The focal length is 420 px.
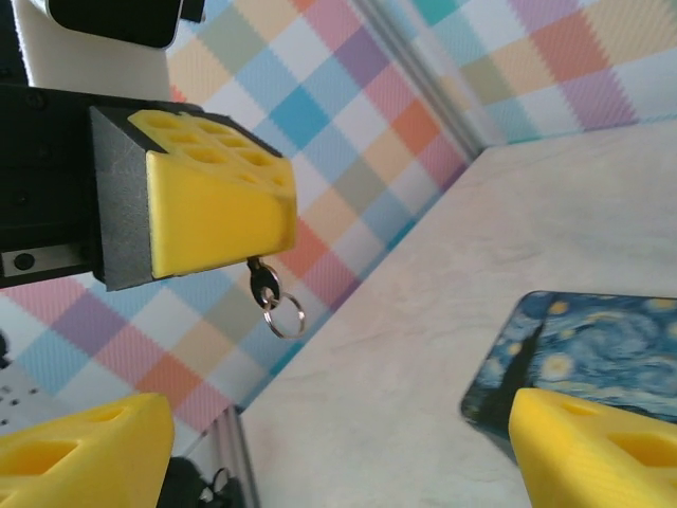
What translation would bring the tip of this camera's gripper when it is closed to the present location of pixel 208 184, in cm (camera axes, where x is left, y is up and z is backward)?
(3.4, 5.4, -1.6)

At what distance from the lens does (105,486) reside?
0.229ft

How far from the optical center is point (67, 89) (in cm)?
14.0

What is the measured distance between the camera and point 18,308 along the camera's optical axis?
0.665m

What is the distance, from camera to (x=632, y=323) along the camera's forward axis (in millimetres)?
274

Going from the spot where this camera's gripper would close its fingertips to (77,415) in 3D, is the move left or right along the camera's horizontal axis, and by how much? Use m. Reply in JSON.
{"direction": "left", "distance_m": 0.051}

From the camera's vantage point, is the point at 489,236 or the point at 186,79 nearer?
the point at 489,236

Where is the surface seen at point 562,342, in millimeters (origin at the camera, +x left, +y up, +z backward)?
(-167, -63, -302)

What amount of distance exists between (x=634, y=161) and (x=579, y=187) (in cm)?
6.5

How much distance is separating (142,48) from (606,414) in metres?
0.176

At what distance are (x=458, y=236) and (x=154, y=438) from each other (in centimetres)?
63.1

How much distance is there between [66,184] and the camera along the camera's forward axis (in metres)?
0.140

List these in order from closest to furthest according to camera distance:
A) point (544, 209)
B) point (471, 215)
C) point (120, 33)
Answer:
point (120, 33)
point (544, 209)
point (471, 215)

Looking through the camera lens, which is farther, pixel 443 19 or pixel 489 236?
pixel 443 19

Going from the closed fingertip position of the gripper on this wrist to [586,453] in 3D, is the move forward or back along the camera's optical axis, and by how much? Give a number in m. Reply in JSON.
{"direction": "back", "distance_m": 0.026}

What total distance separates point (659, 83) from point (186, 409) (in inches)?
35.17

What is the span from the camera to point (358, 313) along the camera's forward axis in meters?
0.717

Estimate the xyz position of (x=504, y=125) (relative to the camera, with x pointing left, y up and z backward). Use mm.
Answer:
(-325, 248, -789)

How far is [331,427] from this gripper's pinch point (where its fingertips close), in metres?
0.487

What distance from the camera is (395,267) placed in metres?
0.744

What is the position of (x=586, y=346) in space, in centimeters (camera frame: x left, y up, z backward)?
(-17.5, -6.3, -28.5)

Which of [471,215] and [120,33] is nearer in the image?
[120,33]

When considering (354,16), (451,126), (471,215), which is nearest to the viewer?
(471,215)

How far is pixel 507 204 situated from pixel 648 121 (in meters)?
0.206

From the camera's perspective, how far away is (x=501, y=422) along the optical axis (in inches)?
11.39

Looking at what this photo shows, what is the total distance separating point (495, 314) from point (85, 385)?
0.681 meters

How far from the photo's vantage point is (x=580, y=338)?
0.293m
